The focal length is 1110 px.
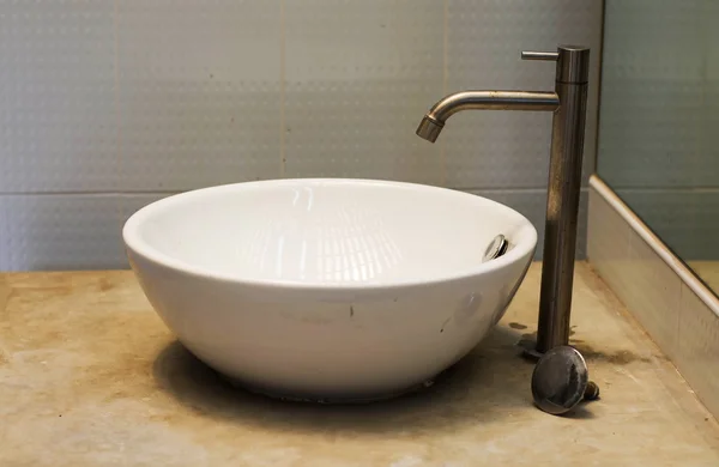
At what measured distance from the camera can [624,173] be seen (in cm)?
153

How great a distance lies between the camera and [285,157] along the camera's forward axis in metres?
1.61

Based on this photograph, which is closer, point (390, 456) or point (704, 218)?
point (390, 456)

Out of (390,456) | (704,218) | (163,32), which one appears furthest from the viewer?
(163,32)

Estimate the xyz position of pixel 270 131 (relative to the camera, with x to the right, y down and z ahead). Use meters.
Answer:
(-0.13, -0.15, 1.60)

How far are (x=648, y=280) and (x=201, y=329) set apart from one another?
59 centimetres

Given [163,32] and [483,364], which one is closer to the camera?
[483,364]

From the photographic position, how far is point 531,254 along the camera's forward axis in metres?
1.17

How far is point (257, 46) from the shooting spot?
1563 millimetres

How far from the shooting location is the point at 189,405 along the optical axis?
1.15m

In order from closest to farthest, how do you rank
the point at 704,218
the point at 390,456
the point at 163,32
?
the point at 390,456
the point at 704,218
the point at 163,32

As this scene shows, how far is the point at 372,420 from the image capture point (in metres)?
1.12

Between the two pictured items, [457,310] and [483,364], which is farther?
[483,364]

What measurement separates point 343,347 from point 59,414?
304mm

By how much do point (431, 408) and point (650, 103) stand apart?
550mm

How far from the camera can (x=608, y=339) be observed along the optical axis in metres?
1.35

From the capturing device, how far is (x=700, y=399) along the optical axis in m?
1.18

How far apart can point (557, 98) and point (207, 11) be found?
564 mm

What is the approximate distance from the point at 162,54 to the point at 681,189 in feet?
2.39

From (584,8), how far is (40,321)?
0.86 meters

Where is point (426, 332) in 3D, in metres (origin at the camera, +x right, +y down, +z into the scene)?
(0.06, 0.10, 1.08)

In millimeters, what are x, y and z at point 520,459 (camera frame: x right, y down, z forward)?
(151, 212, 1041)

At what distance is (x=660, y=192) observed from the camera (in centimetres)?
140
